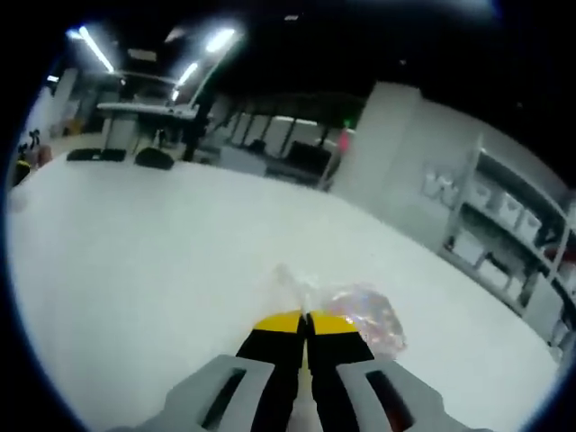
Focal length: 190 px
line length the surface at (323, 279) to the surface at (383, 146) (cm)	260
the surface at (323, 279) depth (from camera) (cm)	21
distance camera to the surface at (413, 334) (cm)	16
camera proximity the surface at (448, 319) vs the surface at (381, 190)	surface at (448, 319)
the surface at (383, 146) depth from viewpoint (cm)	227
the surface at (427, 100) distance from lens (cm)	195
